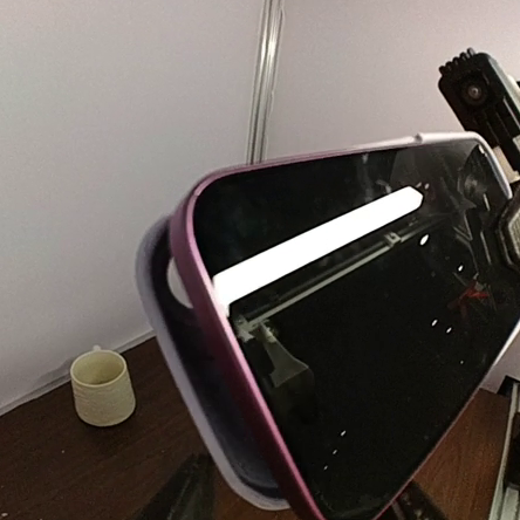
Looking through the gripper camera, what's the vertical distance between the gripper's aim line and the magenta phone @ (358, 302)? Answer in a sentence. In the wrist view, the vertical jog that puts the tool tip in line with the magenta phone @ (358, 302) is 5.0 centimeters up.
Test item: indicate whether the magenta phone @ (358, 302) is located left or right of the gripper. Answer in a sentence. From the hand's current position, the magenta phone @ (358, 302) is to the right.
